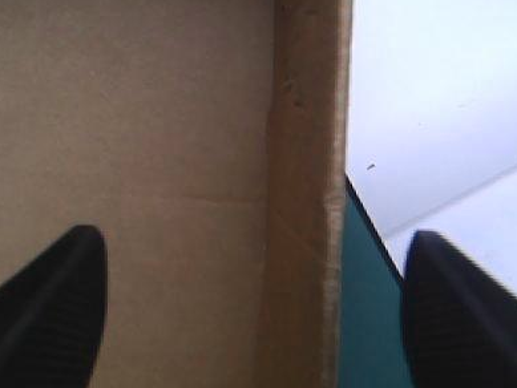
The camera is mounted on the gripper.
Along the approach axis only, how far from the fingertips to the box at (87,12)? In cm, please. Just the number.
14
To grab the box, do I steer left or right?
left
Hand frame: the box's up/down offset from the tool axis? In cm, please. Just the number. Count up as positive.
2
